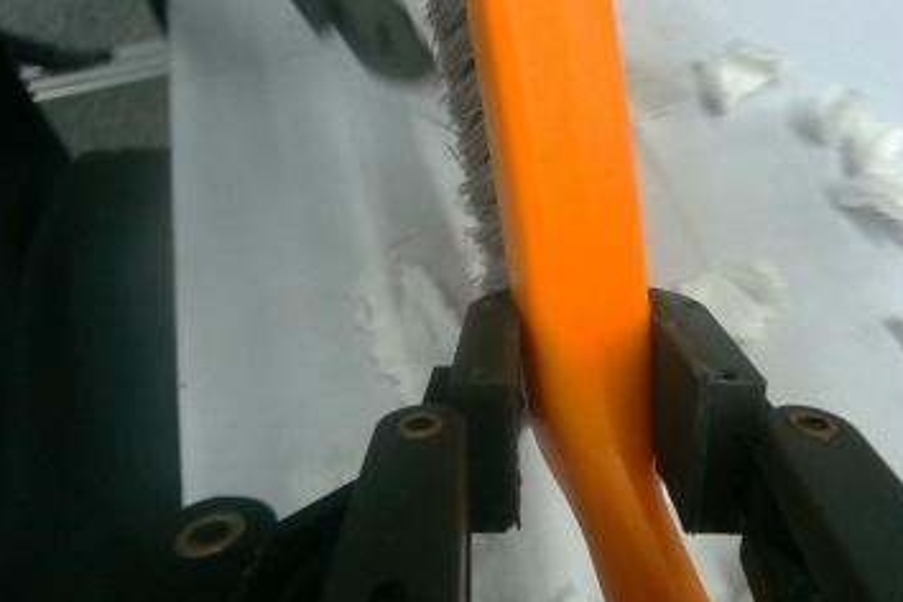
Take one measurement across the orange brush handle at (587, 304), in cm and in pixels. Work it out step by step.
Real span ≈ 2.0 cm
Endpoints: (524, 315), (647, 295)
Span in pixels = sqrt((647 - 524)^2 + (315 - 295)^2) = 125 px
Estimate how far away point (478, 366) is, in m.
0.08
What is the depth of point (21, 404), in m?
0.22
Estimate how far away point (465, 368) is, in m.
0.08
